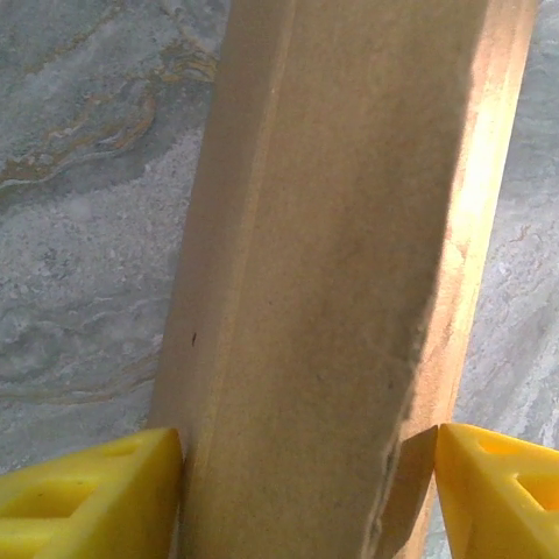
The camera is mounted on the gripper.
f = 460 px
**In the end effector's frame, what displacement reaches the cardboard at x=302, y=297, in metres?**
left by 0.001, up by 0.033, forward by 0.005

